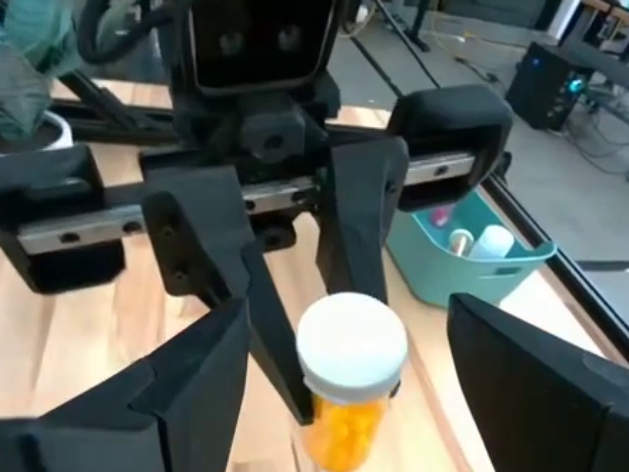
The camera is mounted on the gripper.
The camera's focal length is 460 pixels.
What distance separates pixel (5, 80) from the camera? Answer: Close to 358 mm.
What distance separates pixel (246, 268) from the camera? Answer: Close to 137 mm.
What distance separates pixel (598, 90) from the camera? Answer: Close to 3417 mm.
What distance separates pixel (329, 302) from the camera? Answer: Close to 112 mm.
What distance separates pixel (469, 471) from the camera? Answer: Close to 337 mm.
What distance separates pixel (621, 354) from the camera? Answer: Close to 465 mm.
distance from pixel (431, 215) to pixel (5, 80)? Answer: Looks like 450 mm.
Give the depth of pixel (431, 215) relative to the camera. Answer: Maybe 573 mm.
